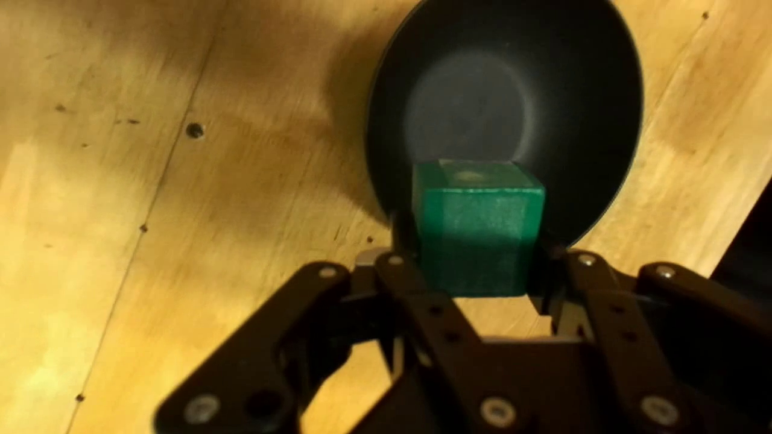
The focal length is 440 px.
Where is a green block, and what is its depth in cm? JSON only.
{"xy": [482, 223], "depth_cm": 14.2}
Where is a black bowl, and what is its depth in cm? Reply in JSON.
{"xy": [578, 121], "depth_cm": 30.0}
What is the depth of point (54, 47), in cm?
24.9
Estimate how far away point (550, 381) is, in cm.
8.6
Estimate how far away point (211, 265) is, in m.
0.296
